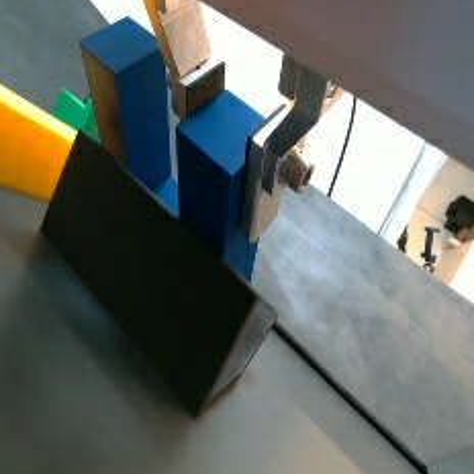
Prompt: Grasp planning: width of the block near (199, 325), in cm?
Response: 5.1

